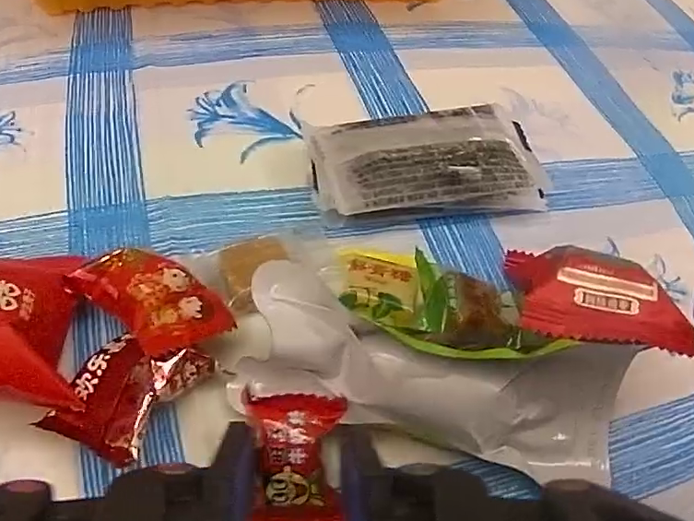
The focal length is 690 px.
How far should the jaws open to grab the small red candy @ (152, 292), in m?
I'd put it at 0.023m.
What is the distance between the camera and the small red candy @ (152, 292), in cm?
Looks like 18.2cm.
